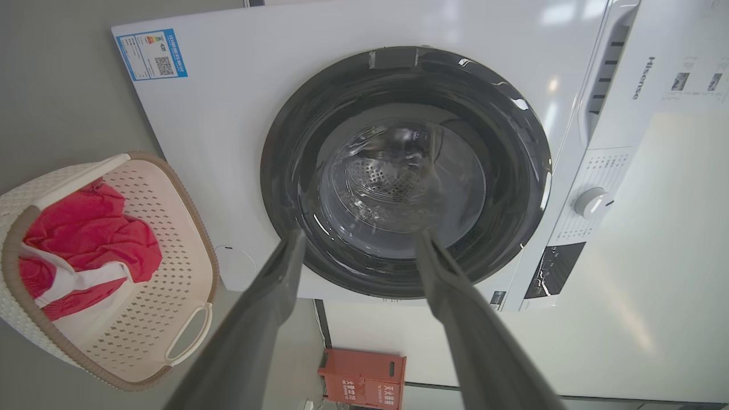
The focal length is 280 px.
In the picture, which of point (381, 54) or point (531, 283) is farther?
point (531, 283)

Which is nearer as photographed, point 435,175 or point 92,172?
point 92,172

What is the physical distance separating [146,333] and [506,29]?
731 millimetres

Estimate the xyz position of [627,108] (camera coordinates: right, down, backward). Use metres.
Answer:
(0.432, -0.175, -0.432)

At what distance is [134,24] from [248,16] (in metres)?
0.210

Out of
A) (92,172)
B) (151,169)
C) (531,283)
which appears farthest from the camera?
(531,283)

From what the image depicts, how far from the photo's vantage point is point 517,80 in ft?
1.364

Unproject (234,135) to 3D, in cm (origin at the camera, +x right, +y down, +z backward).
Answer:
(-23.9, -15.1, -52.0)

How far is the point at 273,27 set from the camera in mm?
419

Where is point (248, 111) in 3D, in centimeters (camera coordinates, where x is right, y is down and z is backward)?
(-20.2, -18.6, -49.1)

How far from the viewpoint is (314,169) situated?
1.719ft

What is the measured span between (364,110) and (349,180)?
15.1 centimetres

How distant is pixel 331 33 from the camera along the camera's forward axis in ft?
1.348

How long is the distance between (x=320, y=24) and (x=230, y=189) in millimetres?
364

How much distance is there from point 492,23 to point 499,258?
40.1 centimetres

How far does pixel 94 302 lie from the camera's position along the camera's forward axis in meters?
0.381

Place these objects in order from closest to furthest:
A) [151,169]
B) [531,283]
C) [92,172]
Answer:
1. [92,172]
2. [151,169]
3. [531,283]

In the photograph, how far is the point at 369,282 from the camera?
0.656 m

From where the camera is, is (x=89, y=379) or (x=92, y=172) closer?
(x=92, y=172)

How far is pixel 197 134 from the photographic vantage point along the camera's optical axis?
0.532 metres

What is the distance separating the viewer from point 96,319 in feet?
1.382

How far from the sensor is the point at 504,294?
66.7 cm

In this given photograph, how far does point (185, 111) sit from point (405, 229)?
1.598 feet
